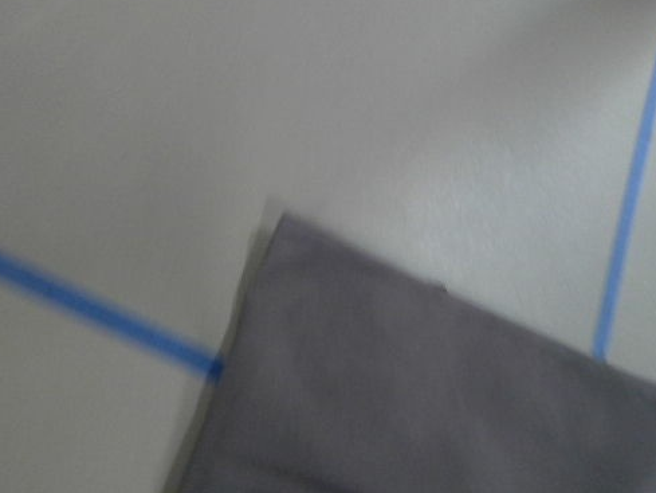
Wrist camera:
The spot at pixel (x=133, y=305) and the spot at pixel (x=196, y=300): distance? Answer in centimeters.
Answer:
2.4 centimeters
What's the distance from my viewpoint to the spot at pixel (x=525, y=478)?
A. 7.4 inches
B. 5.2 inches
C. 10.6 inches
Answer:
C. 10.6 inches
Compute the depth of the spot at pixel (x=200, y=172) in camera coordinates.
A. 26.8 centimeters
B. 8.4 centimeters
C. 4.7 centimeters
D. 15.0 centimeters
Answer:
A. 26.8 centimeters
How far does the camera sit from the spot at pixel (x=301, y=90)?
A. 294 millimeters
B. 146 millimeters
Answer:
A. 294 millimeters
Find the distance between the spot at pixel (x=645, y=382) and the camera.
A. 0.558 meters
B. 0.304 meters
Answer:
B. 0.304 meters
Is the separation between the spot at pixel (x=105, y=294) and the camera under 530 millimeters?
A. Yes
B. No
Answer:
A. Yes
